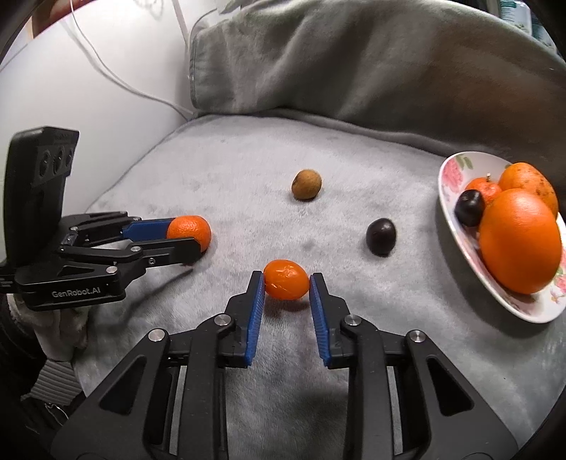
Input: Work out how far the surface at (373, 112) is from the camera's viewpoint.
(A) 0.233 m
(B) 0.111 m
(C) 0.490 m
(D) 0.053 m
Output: (A) 0.233 m
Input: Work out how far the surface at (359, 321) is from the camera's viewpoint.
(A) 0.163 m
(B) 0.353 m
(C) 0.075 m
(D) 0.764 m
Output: (C) 0.075 m
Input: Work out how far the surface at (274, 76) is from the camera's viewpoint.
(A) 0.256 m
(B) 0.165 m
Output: (A) 0.256 m
